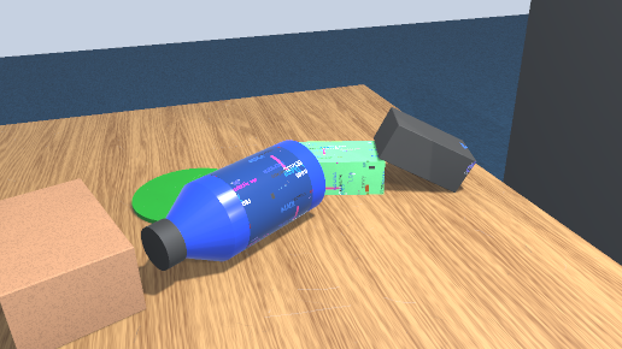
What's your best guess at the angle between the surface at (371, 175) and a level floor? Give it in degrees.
roughly 90 degrees
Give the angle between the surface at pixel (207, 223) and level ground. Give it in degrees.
roughly 62 degrees
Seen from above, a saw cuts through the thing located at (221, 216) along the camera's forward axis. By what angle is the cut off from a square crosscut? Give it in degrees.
roughly 49 degrees
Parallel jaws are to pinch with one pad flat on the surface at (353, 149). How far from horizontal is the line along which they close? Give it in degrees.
roughly 90 degrees
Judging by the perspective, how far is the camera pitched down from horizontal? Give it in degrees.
roughly 27 degrees
